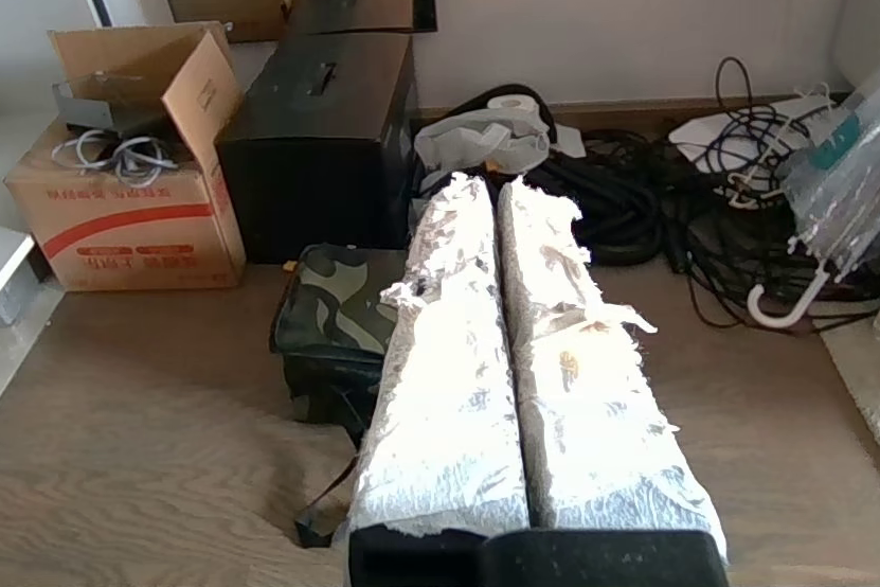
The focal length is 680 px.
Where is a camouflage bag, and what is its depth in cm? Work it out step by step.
Position in the image: (334, 323)
Opposite edges: (309, 421), (352, 249)
Span in pixels = √((352 - 309)² + (421 - 249)²) = 177 px
Physical span ≈ 23.7 cm
Depth = focal length · physical span / span in pixels = 680 · 23.7 / 177 = 91.1 cm
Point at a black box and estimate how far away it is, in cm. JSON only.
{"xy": [316, 140], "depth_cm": 100.8}
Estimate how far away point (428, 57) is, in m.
1.36
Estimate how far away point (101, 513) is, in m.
0.85
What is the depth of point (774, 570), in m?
0.74
